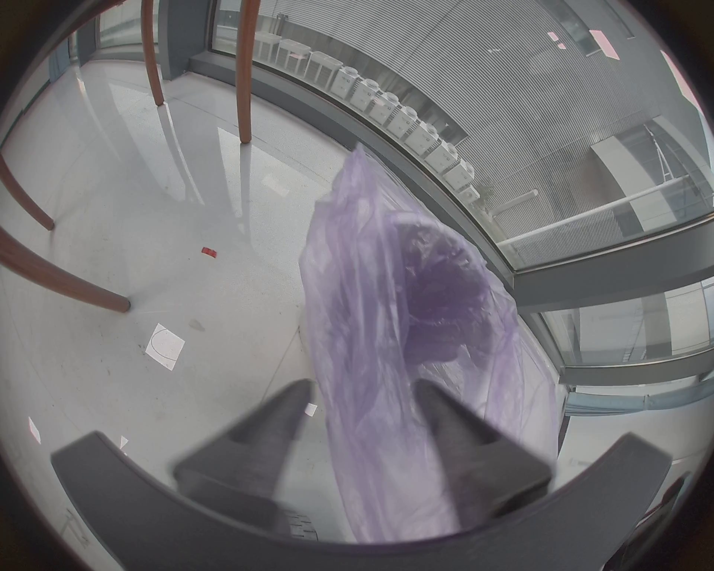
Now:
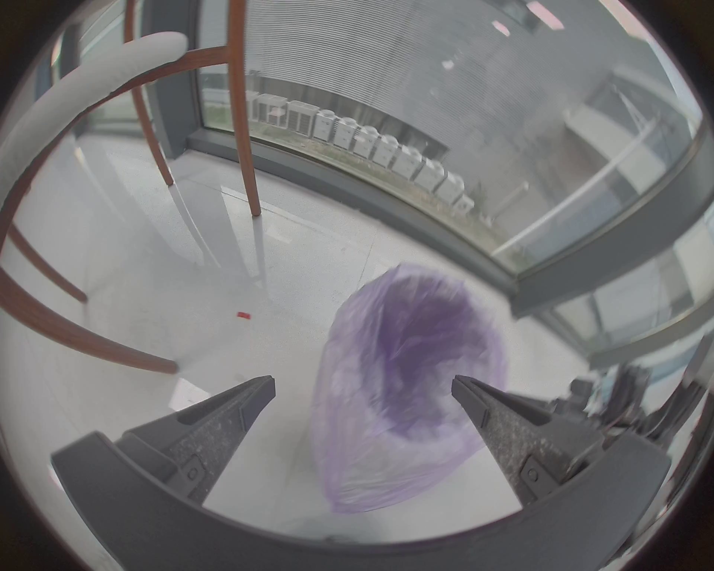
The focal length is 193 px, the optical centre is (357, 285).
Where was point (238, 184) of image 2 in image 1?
[233, 109]
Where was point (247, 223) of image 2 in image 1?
[235, 151]
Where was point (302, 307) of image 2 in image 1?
[277, 253]
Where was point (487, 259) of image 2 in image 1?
[491, 247]
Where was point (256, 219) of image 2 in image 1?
[244, 146]
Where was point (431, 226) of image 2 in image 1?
[441, 196]
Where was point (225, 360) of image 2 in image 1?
[178, 303]
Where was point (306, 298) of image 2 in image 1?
[283, 243]
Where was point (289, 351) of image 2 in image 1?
[253, 302]
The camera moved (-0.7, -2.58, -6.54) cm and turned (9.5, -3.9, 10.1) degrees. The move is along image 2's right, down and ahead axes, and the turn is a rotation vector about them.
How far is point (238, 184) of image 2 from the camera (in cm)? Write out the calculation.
Same point in image 1: (233, 109)
Lens distortion: too large to triangulate
Depth by eye ~ 49.3 cm
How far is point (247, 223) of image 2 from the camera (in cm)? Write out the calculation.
Same point in image 1: (235, 151)
Lens distortion: too large to triangulate
Depth by eye ~ 45.5 cm
